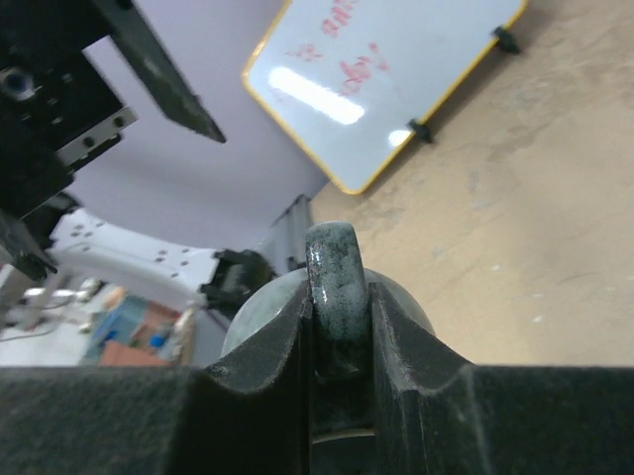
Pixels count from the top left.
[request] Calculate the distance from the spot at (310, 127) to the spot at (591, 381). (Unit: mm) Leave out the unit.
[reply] 655
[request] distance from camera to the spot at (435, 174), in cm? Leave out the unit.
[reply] 54.7
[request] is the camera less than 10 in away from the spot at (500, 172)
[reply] no
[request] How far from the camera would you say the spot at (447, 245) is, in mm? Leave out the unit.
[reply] 468
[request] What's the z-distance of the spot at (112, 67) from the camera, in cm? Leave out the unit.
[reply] 67.5
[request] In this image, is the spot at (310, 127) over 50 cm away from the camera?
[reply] yes
